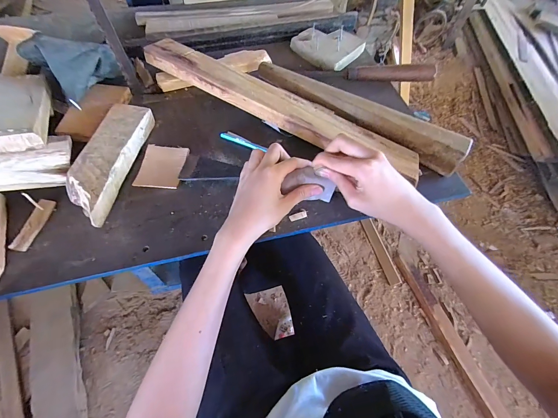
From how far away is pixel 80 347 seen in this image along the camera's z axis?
3.053 feet

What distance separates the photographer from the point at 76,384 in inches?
33.53

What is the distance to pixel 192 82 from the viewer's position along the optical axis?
46.4 cm

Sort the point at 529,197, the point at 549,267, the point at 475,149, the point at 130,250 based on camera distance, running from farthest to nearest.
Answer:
the point at 475,149 → the point at 529,197 → the point at 549,267 → the point at 130,250

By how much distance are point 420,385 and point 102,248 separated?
1057 mm

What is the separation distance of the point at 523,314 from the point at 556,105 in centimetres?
179.9

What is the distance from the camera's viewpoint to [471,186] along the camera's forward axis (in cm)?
141.2

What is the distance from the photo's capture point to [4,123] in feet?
1.14

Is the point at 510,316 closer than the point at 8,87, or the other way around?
the point at 510,316

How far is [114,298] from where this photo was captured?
1.00 meters

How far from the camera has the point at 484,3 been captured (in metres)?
1.79

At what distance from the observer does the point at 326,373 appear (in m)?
0.44

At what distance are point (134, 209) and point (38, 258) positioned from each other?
0.12 m

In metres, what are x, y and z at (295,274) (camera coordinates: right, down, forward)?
(0.034, 0.133, 0.573)

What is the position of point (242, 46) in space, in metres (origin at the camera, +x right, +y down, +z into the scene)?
(-0.074, -0.327, 0.571)

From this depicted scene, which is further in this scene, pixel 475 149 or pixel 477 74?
pixel 477 74

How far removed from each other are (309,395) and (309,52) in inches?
23.41

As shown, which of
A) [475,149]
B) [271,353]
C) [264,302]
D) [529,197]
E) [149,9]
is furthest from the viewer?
[475,149]

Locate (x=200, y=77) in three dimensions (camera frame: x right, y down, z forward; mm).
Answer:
(-124, -209, 451)

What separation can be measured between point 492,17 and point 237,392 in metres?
2.47

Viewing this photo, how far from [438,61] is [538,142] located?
0.85 meters

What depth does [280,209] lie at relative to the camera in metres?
0.35

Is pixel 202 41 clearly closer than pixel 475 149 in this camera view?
Yes
